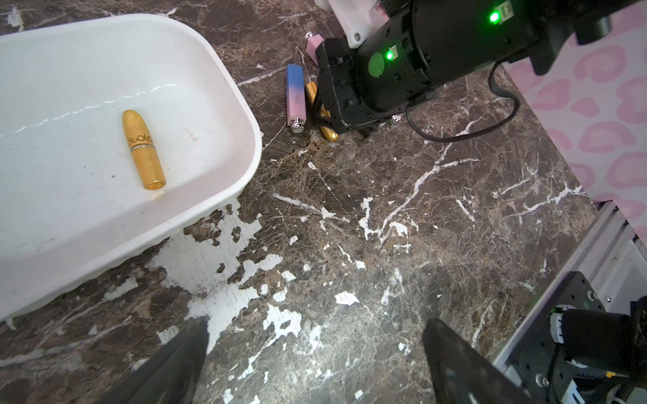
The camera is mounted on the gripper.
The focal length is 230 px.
### What is the distance between the camera and the storage box at (x=195, y=104), in cm? Round it.
25

### How far apart are the brown marble-patterned tabletop at (x=385, y=209) and the storage box at (x=195, y=104) in real space, point to point, in cm? Round it.
25

### Taking 70 cm as the threshold, is the brown marble-patterned tabletop at (x=385, y=209) beyond it from the camera?
no

### what's the gap in depth from pixel (x=119, y=362) to pixel (x=258, y=109)
(Unit: cm) Round it.
9

### Estimate the camera's range to pixel (x=451, y=43). (Unit: cm) Round it.
13

### camera distance: pixel (x=198, y=124) less than pixel (x=585, y=122)?
yes

### Pixel (x=412, y=326) is how far from the camera, in cm? Round it.
26

### Please tell me the depth of pixel (x=434, y=120) as seen from the camera. (Unit: cm) Round it.
35

